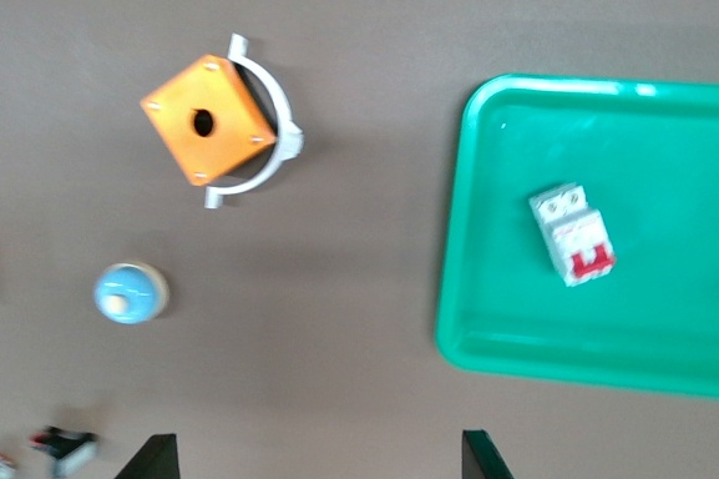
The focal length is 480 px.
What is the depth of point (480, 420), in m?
0.502
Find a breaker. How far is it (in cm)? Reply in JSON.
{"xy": [572, 233], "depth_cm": 36.9}
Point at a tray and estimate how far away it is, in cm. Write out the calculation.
Pixel: (511, 326)
Endpoints: (590, 383), (605, 79)
Size in pixels = sqrt((605 - 590)^2 + (383 - 79)^2) = 304 px
True size: about 26.6 cm
Depth = focal length * true size / size in pixels = 480 * 26.6 / 304 = 42.0 cm
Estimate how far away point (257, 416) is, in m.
0.535
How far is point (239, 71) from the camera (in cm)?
41.6
